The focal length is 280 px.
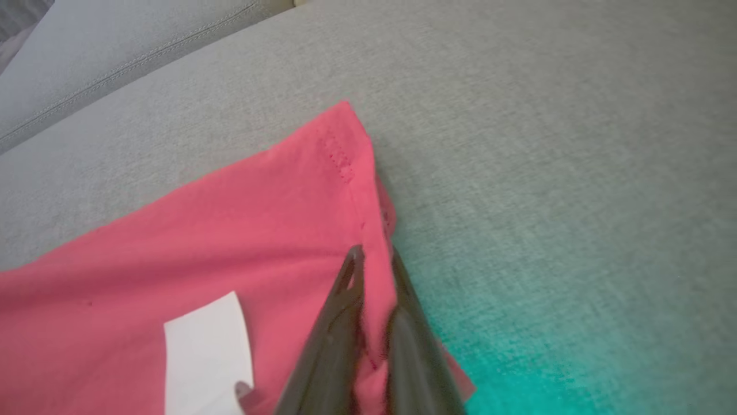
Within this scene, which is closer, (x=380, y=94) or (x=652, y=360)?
(x=652, y=360)

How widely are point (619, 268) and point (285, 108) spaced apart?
0.165 m

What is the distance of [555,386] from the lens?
80 mm

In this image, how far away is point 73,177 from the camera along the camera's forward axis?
170 millimetres

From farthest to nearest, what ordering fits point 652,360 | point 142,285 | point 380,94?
1. point 380,94
2. point 142,285
3. point 652,360

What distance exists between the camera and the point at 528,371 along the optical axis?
3.24 inches

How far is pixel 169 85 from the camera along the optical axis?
20.8cm

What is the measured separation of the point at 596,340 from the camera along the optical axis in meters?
0.083

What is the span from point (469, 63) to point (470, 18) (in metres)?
0.048

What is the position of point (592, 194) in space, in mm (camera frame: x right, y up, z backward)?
(82, 13, -103)

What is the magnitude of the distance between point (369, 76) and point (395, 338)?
0.468 ft

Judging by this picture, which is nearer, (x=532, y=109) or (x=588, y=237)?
(x=588, y=237)

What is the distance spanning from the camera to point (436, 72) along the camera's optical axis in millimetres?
148

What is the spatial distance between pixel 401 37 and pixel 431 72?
0.142ft

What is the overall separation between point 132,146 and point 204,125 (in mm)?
51

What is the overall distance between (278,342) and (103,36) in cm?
55.7

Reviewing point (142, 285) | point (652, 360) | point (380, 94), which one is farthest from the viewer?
point (380, 94)

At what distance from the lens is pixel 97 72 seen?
14.65 inches

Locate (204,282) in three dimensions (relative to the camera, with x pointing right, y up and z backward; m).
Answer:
(-0.063, -0.020, -0.109)

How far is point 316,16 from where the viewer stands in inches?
8.57

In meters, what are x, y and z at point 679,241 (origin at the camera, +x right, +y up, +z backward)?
(0.105, -0.004, -0.091)

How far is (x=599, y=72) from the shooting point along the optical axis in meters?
0.129

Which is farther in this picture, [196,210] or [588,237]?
[196,210]
